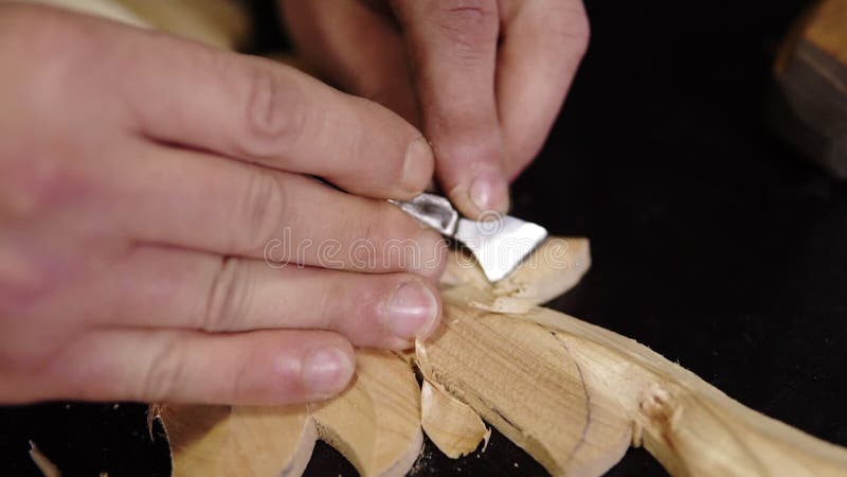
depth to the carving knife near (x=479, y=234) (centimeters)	26.4
